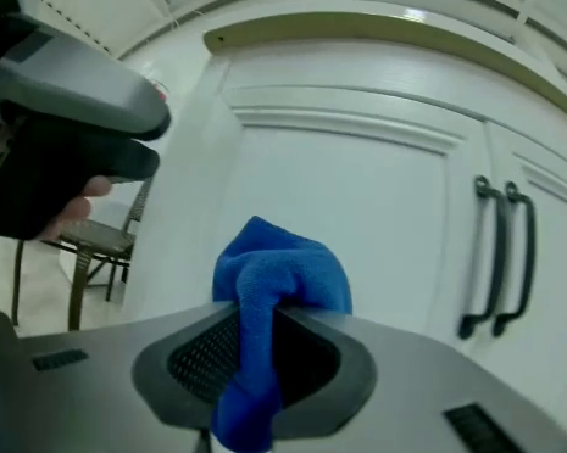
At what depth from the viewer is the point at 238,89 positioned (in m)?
0.175

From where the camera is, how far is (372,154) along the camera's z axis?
14.2cm

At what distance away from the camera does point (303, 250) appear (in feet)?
0.376

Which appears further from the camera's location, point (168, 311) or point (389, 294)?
point (168, 311)

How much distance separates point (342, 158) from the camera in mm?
147

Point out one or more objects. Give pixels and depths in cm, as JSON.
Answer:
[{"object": "blue cloth", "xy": [276, 268], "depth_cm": 10.3}]

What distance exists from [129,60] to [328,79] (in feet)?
10.951

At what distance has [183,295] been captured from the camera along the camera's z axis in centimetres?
15.8

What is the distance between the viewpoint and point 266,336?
9.3 cm

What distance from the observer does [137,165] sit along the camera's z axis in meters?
0.095

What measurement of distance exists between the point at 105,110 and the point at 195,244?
5.32 inches

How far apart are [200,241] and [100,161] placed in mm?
107

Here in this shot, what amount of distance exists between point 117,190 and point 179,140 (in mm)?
835

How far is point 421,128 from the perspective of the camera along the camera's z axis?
131 mm

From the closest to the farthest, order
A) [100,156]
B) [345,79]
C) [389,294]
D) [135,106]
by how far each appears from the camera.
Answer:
[135,106] → [100,156] → [389,294] → [345,79]

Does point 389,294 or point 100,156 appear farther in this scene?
point 389,294

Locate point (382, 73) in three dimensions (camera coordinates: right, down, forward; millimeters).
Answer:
(105, -150, 142)

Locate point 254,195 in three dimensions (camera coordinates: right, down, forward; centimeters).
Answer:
(-2.6, -2.7, 15.9)
